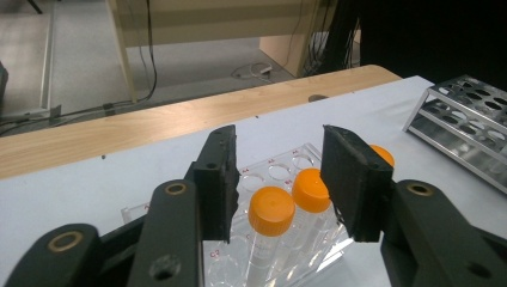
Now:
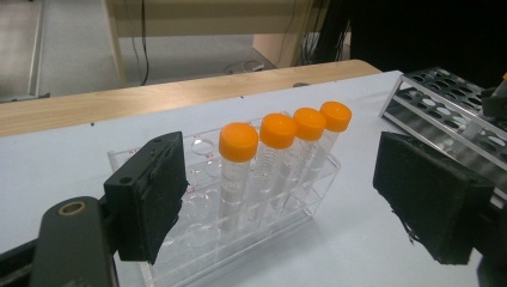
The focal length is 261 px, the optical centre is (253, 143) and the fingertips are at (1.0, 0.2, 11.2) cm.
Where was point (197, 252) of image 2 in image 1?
out of view
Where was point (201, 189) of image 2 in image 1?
[227, 245]
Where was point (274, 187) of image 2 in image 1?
[305, 243]
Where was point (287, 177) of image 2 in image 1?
[320, 229]
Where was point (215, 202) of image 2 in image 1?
[243, 261]
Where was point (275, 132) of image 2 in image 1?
[310, 194]
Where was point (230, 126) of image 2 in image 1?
[261, 193]
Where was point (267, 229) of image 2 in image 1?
[296, 273]
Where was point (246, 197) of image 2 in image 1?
[277, 257]
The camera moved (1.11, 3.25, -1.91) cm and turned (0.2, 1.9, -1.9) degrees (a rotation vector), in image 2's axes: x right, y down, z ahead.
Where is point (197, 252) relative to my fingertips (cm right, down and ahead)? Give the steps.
In image 1: out of view, so can't triangulate
Estimated depth ≈ 19.1 cm
Right of the camera = (x − centre x) × depth ÷ focal length = (197 − 253) × 19.1 ÷ 261 = -4.1 cm
Down from the camera = (y − centre y) × depth ÷ focal length = (252 − 143) × 19.1 ÷ 261 = 8.0 cm
From the fingertips = (right, down, depth) − fingertips = (-4.1, 8.0, 19.1) − (1.0, 0.2, 11.2) = (-5.1, 7.8, 7.9) cm
Between the fingers? no
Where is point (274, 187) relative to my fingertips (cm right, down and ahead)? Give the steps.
In image 1: (305, 243)
Lens distortion: small
With the camera's turn undone = (305, 243) rotated by (-0.2, -1.9, 1.9) degrees = (293, 245)
Disparity in y = 245 − 187 = 58 px
Pixels from centre = 245 − 143 = 102 px
Depth = (focal length × move down − pixels from centre × move ahead) ÷ disparity = (261 × 3.25 − 102 × (-1.91)) ÷ 58 = (848.25 − (-194.82)) ÷ 58 = 1043.07 ÷ 58 = 18.0 cm
Right of the camera = (x − centre x) × depth ÷ focal length = (274 − 253) × 18.0 ÷ 261 = 1.4 cm
Down from the camera = (y − centre y) × depth ÷ focal length = (187 − 143) × 18.0 ÷ 261 = 3.0 cm
From the fingertips = (right, down, depth) − fingertips = (1.4, 3.0, 18.0) − (1.0, 0.2, 11.2) = (0.4, 2.8, 6.8) cm
Between the fingers? no
